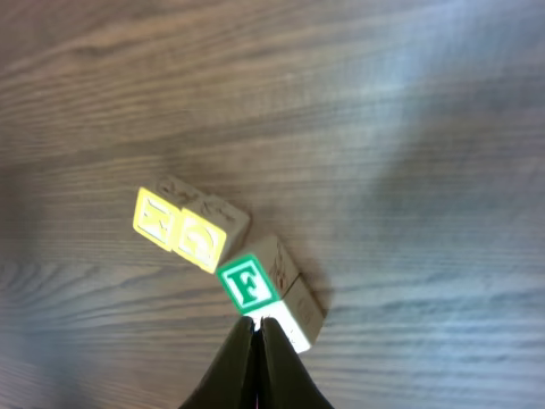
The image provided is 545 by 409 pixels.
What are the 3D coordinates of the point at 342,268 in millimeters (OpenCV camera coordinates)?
(38, 36, 206)

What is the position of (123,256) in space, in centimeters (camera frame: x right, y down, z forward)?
(-11.4, 4.0, 27.7)

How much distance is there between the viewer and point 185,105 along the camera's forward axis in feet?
0.708

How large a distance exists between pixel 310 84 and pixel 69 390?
1.276 ft

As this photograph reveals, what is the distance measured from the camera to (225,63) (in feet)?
0.651

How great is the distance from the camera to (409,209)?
0.599 ft

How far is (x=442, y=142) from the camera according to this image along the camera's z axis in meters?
0.168

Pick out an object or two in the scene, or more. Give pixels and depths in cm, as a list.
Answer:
- cream block (295,324): 19.3 cm

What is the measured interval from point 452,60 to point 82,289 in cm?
31.5

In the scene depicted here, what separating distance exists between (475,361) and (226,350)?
0.171 m

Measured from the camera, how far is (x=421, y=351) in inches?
7.94

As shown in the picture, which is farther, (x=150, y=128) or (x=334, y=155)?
(x=150, y=128)

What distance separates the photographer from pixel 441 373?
201 millimetres

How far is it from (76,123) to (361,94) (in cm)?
19.9

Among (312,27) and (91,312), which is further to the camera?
(91,312)

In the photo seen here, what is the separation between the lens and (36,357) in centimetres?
38.0

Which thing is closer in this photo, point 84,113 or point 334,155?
point 334,155

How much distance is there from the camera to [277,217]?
213 mm
